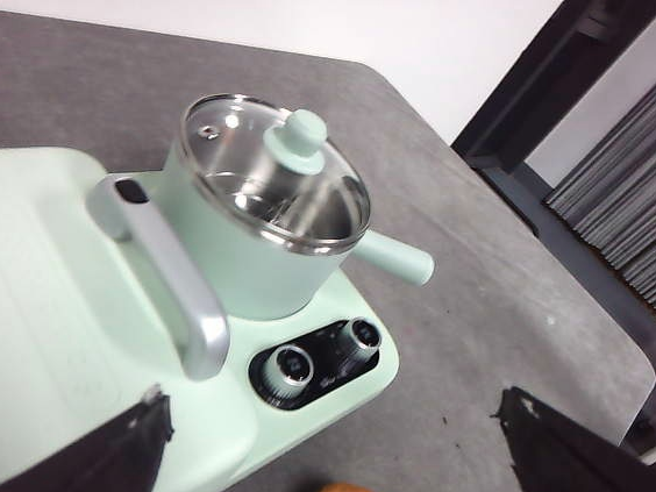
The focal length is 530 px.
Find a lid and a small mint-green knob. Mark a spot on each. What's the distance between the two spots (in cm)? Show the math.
Lid: pixel (264, 162), depth ≈ 38.8 cm
Small mint-green knob: pixel (296, 142), depth ≈ 37.4 cm
Gap across the image ≈ 2.6 cm
Depth gap = 38.8 - 37.4 = 1.4 cm
Distance = √(gap across the image² + depth gap²) = √(2.6² + 1.4²) = 3.0 cm
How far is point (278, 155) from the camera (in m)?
0.373
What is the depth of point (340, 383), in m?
0.411
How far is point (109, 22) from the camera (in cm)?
68.0
